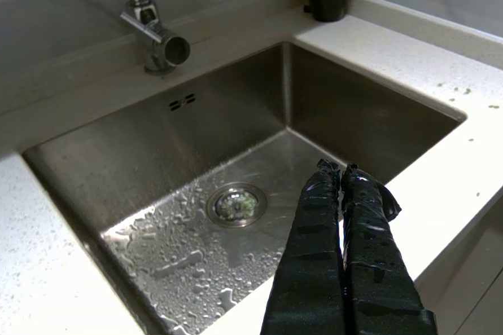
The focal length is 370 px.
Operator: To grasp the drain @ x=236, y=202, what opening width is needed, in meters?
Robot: approximately 0.116 m
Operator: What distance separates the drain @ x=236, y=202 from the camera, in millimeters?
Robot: approximately 729 mm
